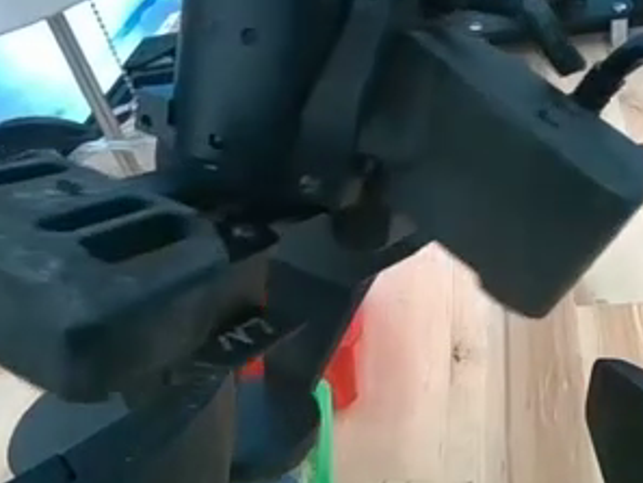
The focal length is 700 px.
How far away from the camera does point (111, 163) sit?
476mm

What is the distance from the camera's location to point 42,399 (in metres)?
0.242

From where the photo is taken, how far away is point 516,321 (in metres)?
0.348

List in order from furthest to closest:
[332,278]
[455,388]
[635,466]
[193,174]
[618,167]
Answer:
[455,388]
[332,278]
[193,174]
[618,167]
[635,466]

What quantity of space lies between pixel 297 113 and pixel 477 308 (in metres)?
0.238

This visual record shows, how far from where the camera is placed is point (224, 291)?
11.8 centimetres

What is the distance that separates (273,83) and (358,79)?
0.018 m

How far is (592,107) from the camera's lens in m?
0.162

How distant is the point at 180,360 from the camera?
112mm

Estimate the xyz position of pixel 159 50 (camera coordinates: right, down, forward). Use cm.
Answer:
(-15.4, -18.2, 68.6)

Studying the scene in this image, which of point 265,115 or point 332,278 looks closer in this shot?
point 265,115

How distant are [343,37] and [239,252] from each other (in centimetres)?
5.0

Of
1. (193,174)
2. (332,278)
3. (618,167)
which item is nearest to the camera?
(618,167)

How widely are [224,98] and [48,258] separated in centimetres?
6.5

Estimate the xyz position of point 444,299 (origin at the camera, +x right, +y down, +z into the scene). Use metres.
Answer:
(0.066, 0.031, 0.372)

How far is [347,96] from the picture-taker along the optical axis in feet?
0.474

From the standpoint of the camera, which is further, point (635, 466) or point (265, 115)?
point (265, 115)

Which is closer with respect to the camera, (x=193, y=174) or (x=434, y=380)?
(x=193, y=174)

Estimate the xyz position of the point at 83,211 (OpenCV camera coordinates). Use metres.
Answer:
(-0.037, -0.005, 0.112)

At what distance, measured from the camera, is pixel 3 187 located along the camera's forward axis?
114 mm

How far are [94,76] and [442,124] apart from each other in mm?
336

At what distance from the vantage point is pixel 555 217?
0.444 feet

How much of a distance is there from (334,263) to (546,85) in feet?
0.273
